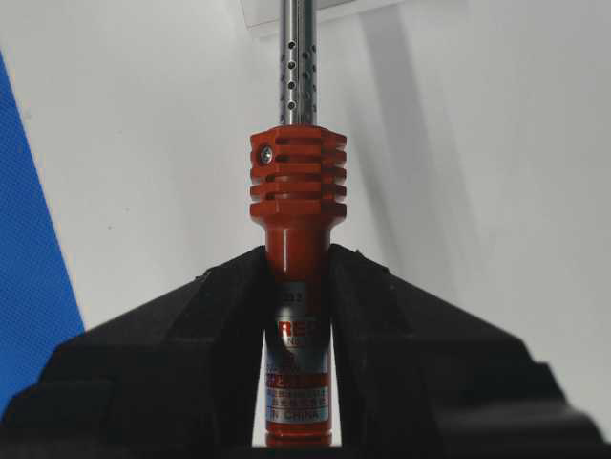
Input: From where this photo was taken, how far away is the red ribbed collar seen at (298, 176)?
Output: 14.9 cm.
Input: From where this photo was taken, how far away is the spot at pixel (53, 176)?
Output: 21.6 cm.
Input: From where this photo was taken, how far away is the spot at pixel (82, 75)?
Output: 21.1 cm.
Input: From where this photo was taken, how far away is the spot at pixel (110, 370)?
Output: 7.9 cm.
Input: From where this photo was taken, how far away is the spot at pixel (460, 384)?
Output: 7.5 cm.
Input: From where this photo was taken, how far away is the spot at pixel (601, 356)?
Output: 21.0 cm.
